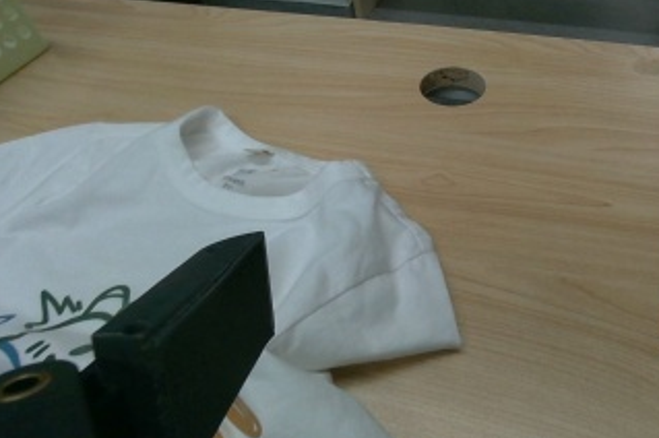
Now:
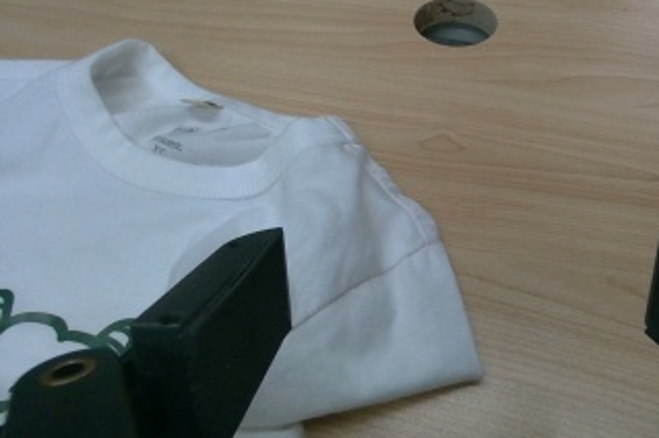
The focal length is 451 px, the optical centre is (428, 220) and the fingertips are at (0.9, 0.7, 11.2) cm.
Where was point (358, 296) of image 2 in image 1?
[372, 285]
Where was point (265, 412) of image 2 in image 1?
[307, 355]
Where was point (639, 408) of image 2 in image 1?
[578, 369]
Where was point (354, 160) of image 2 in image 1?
[372, 191]
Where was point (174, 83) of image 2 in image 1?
[236, 137]
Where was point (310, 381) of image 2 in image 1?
[337, 339]
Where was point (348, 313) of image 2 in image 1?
[364, 295]
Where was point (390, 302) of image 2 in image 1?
[395, 291]
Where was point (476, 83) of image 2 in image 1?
[466, 134]
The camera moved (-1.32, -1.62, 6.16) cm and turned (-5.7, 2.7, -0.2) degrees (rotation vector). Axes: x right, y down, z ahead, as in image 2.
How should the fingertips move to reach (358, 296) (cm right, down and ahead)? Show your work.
In image 1: (372, 285)
Lens distortion: small
With the camera's turn undone = (372, 285) rotated by (5.7, -2.7, 0.2) degrees = (351, 240)
Disparity in y = 240 - 296 = -56 px
Pixels from centre = 240 - 220 = 20 px
Depth = (focal length * move down - pixels from centre * move ahead) / disparity = (451 * (-1.62) - 20 * 6.16) / (-56) = (-730.62 - 123.2) / (-56) = -853.82 / (-56) = 15.2 cm
Right of the camera = (x - centre x) * depth / focal length = (358 - 428) * 15.2 / 451 = -2.4 cm
Down from the camera = (y - centre y) * depth / focal length = (296 - 220) * 15.2 / 451 = 2.6 cm
Offset = (right, down, depth) - fingertips = (-2.4, 2.6, 15.2) - (0.9, 0.7, 11.2) = (-3.3, 1.9, 4.0) cm
Is that point where the fingertips would close? no
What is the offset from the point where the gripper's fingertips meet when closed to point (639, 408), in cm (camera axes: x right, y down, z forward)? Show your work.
In image 1: (578, 369)
Lens distortion: small
With the camera's turn undone = (578, 369) rotated by (5.7, -2.7, 0.2) degrees = (551, 319)
Disparity in y = 319 - 408 = -89 px
Pixels from centre = 319 - 220 = 99 px
Depth = (focal length * move down - pixels from centre * move ahead) / disparity = (451 * (-1.62) - 99 * 6.16) / (-89) = (-730.62 - 609.84) / (-89) = -1340.46 / (-89) = 15.1 cm
Right of the camera = (x - centre x) * depth / focal length = (639 - 428) * 15.1 / 451 = 7.1 cm
Down from the camera = (y - centre y) * depth / focal length = (408 - 220) * 15.1 / 451 = 6.3 cm
Offset = (right, down, depth) - fingertips = (7.1, 6.3, 15.1) - (0.9, 0.7, 11.2) = (6.2, 5.6, 3.9) cm
Is that point where the fingertips would close? no
